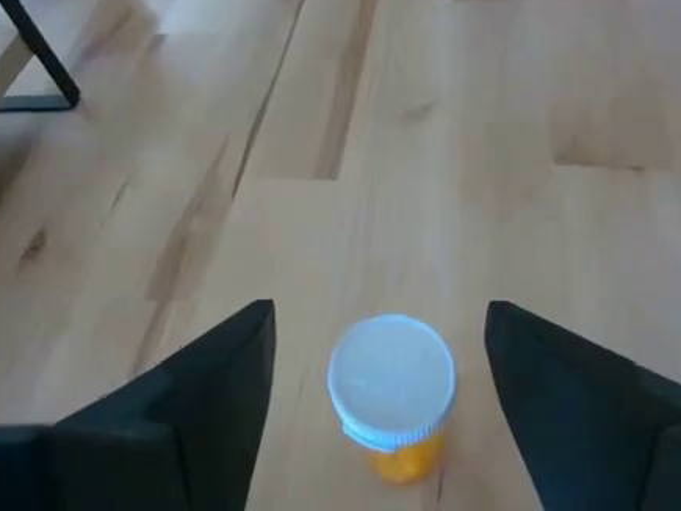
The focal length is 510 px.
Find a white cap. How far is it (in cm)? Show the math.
Position in the image: (389, 402)
Edges: (372, 318), (414, 444)
Size in the image = sqrt((414 - 372)**2 + (444 - 318)**2) = 133 px
True size ~ 2.7 cm
Distance from the camera = focal length * true size / size in the image = 510 * 2.7 / 133 = 10.4 cm
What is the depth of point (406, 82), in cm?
24.7
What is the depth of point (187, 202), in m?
0.22
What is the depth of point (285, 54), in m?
0.27
